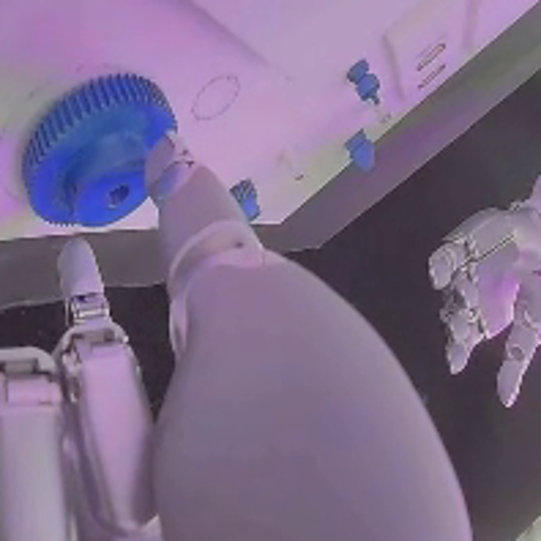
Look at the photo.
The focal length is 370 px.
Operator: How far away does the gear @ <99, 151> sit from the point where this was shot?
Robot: The camera is 108 millimeters from the gear @ <99, 151>.
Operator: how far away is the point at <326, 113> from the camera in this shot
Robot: Roughly 238 millimeters from the viewpoint.
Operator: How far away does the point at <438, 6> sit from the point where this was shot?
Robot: I'd estimate 185 millimeters.
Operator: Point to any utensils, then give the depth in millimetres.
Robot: The camera can't see the utensils from here.
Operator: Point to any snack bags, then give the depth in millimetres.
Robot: The camera can't see the snack bags from here.
